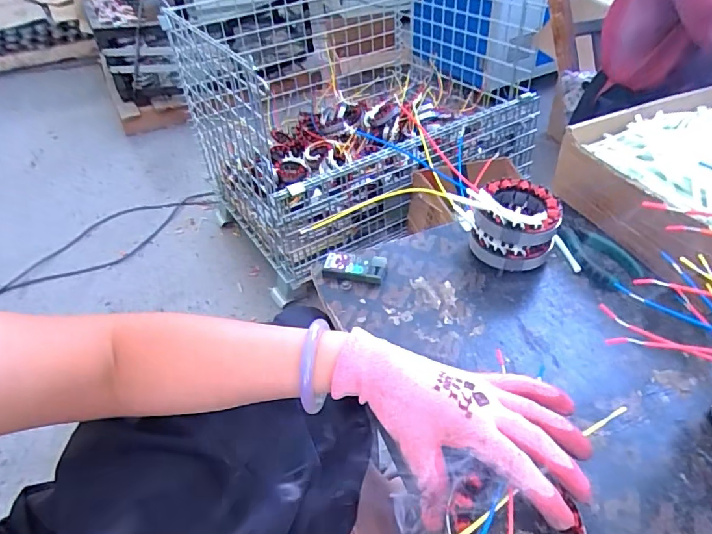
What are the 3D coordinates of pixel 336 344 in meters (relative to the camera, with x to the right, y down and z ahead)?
(-0.014, 0.056, 0.358)

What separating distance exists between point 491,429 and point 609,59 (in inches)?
37.46

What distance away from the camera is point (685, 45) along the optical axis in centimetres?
82.7

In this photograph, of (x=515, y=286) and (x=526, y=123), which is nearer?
(x=515, y=286)

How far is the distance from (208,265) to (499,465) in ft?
4.254

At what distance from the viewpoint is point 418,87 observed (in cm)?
160.9

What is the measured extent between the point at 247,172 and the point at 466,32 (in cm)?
72.5

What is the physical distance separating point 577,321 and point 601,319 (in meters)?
0.024

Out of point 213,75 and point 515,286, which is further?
point 213,75

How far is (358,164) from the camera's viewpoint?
1.114 metres

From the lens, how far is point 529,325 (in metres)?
0.479

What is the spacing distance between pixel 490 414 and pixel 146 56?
7.445 feet

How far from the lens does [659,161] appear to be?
0.514 m

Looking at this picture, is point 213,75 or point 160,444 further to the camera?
point 213,75

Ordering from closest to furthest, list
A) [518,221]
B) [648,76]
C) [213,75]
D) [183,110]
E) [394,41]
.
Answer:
[518,221]
[648,76]
[213,75]
[394,41]
[183,110]

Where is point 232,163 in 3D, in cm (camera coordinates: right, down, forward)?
(-34.1, -28.5, 135.3)

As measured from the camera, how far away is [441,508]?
13.16 inches

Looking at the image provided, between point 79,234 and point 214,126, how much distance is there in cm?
67.7

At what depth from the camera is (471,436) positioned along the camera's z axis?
32.4 centimetres

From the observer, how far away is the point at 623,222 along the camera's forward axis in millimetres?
538

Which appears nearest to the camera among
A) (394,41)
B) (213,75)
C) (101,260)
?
(213,75)

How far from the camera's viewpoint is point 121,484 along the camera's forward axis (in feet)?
1.223

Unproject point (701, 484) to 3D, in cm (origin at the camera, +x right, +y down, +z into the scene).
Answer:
(25.5, 16.0, 36.3)
